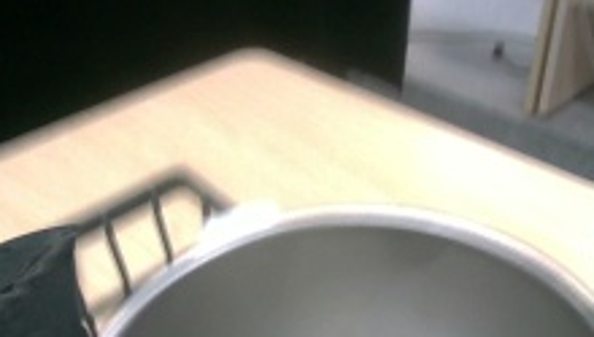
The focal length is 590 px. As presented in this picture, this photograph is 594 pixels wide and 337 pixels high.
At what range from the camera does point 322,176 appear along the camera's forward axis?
1.309 ft

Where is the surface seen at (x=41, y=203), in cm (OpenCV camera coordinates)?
(-17.4, 2.4, 39.7)

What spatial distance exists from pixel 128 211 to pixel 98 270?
5.37 inches

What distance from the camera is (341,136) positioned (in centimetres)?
43.9

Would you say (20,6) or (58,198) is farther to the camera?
(20,6)

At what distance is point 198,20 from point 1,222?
0.851 meters

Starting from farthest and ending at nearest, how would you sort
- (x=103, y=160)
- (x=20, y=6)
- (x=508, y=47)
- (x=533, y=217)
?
1. (x=508, y=47)
2. (x=20, y=6)
3. (x=103, y=160)
4. (x=533, y=217)

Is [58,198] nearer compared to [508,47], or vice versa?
[58,198]

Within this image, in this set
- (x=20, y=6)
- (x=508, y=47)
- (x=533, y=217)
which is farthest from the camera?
(x=508, y=47)

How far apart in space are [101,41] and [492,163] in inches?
32.08

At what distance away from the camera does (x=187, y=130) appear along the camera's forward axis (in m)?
0.464

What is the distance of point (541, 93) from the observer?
5.465ft

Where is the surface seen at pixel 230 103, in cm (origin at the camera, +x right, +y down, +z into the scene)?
(-5.6, -5.4, 49.6)

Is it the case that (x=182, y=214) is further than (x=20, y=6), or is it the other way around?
(x=20, y=6)

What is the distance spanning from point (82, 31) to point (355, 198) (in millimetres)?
775

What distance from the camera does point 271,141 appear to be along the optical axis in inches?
17.40

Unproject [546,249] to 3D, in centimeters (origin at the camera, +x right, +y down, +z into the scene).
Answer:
(13.7, 4.5, 32.3)

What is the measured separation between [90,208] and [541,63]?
4.941 feet

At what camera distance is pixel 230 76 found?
540 millimetres

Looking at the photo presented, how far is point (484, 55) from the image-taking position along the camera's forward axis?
2.076 m

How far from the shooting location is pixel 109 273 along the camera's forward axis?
33.1 centimetres

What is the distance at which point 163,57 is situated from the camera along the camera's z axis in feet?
3.721

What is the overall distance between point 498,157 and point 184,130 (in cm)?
23.4
